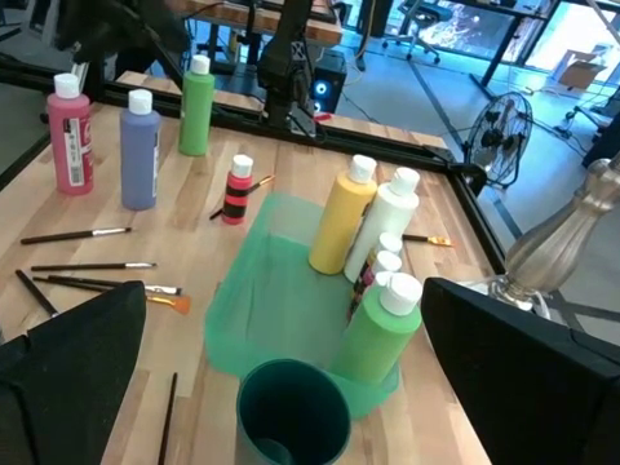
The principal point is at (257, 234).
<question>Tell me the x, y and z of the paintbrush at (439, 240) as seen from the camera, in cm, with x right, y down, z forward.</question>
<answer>(29.4, 2.0, 66.4)</answer>
